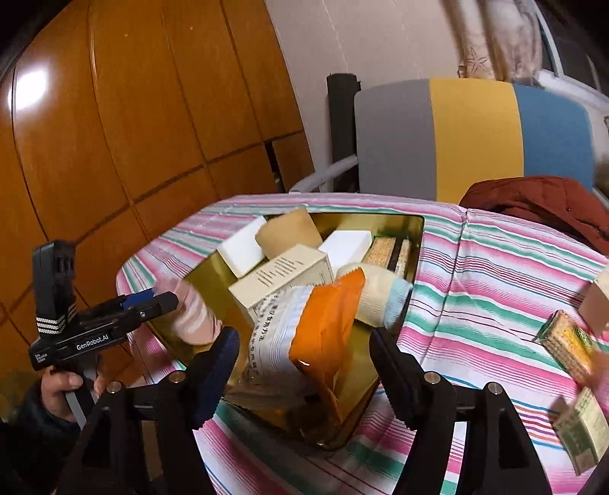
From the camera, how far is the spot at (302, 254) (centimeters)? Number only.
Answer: 24.3
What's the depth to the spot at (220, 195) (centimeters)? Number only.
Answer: 103.6
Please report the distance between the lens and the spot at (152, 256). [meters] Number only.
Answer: 0.583
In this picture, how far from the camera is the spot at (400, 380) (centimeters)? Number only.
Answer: 7.4
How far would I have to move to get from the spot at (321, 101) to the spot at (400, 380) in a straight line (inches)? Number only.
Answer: 60.3
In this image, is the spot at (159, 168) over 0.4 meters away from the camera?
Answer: Yep
